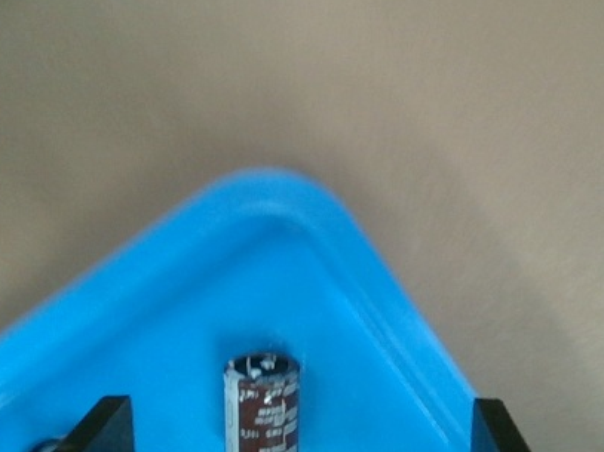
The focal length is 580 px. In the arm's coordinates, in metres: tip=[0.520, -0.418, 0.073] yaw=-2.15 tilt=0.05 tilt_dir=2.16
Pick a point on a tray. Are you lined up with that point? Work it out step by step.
Tray: at (260, 266)
Going straight down, the gripper lands at: (317, 337)
Offset right in the picture ≈ -0.022 m
Offset up in the picture ≈ 0.031 m
Picture right, in the arm's axes = (cos(yaw), sin(yaw)) = (cos(-2.15), sin(-2.15)) = (-0.547, -0.837)
Picture up, in the arm's axes = (-sin(yaw), cos(yaw)) = (0.837, -0.547)
Move = offset right × picture right + offset up × picture up = -0.022 × (-0.547, -0.837) + 0.031 × (0.837, -0.547) = (0.038, 0.001) m
Target = tip + move = (0.520, -0.418) + (0.038, 0.001) = (0.558, -0.417) m
Distance to move = √(0.038² + 0.001²) = 0.038 m
Lined up (within 0.02 m)? 0.038 ≥ 0.02, so no
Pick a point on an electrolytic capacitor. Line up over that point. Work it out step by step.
Electrolytic capacitor: at (263, 383)
Going straight down, the gripper lands at: (317, 337)
Offset right in the picture ≈ -0.021 m
Offset up in the picture ≈ -0.012 m
Picture right, in the arm's axes = (cos(yaw), sin(yaw)) = (cos(-2.15), sin(-2.15)) = (-0.547, -0.837)
Picture up, in the arm's axes = (-sin(yaw), cos(yaw)) = (0.837, -0.547)
Move = offset right × picture right + offset up × picture up = -0.021 × (-0.547, -0.837) + (-0.012) × (0.837, -0.547) = (0.001, 0.024) m
Target = tip + move = (0.520, -0.418) + (0.001, 0.024) = (0.521, -0.394) m
Distance to move = √(0.001² + 0.024²) = 0.024 m
Lined up already (within 0.02 m)? 0.024 ≥ 0.02, so no
